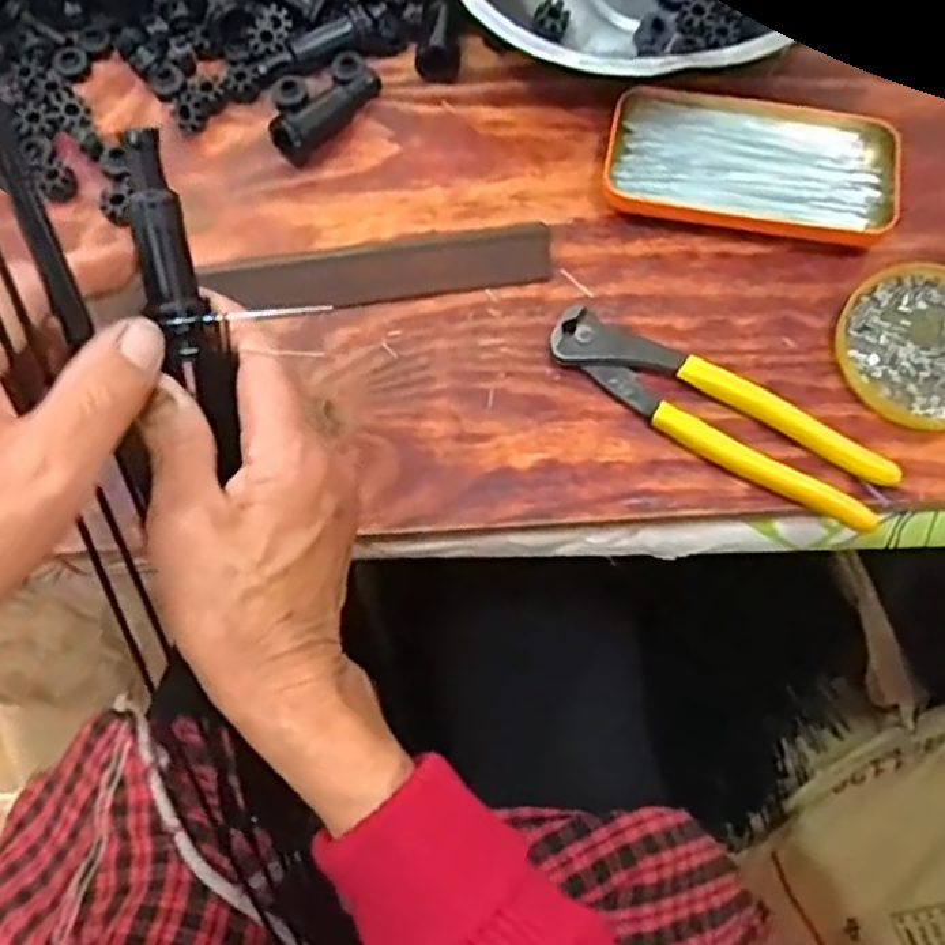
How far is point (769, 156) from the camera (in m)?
0.473
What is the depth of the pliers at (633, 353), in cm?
42.7
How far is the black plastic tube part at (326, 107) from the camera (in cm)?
49.5
